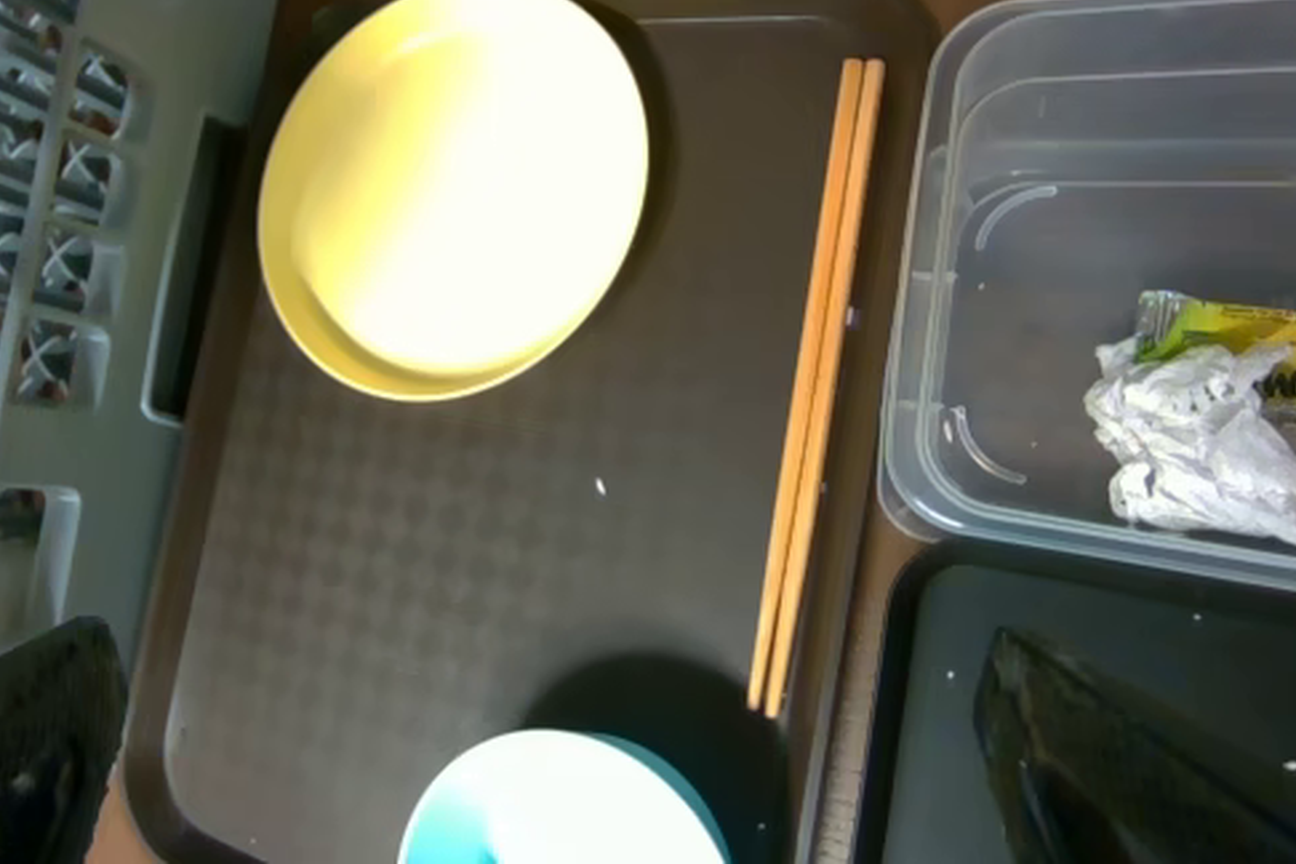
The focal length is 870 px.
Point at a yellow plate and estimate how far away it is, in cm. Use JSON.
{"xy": [454, 180], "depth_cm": 38.4}
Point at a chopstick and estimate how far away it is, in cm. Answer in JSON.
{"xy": [852, 166], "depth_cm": 31.7}
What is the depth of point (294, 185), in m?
0.40
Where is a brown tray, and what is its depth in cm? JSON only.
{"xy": [420, 598], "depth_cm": 36.2}
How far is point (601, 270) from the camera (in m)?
0.35
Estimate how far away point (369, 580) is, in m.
0.37
